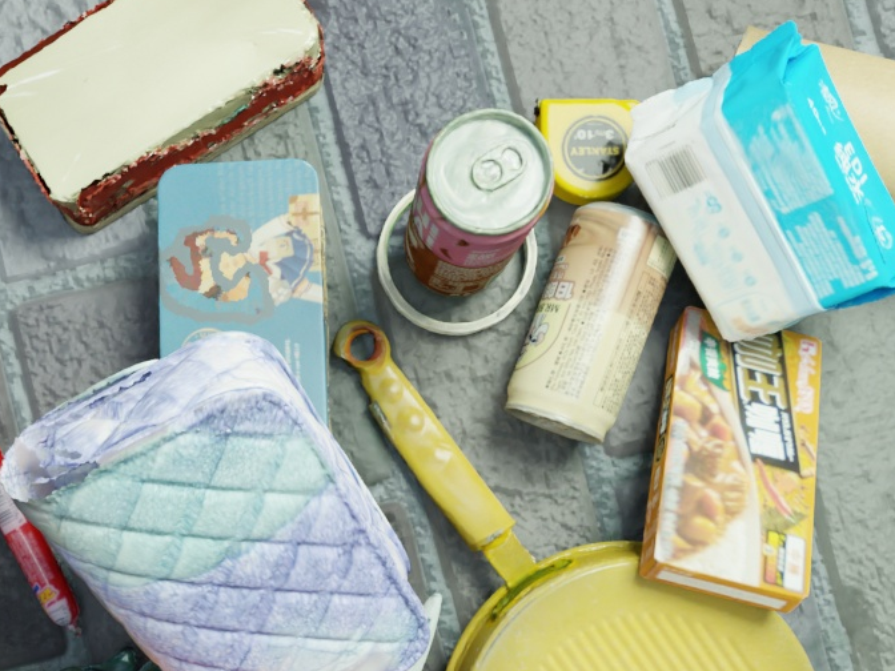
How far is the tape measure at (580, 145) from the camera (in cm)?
65.8
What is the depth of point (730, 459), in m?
0.608
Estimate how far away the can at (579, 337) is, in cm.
64.0
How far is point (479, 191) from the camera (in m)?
0.556
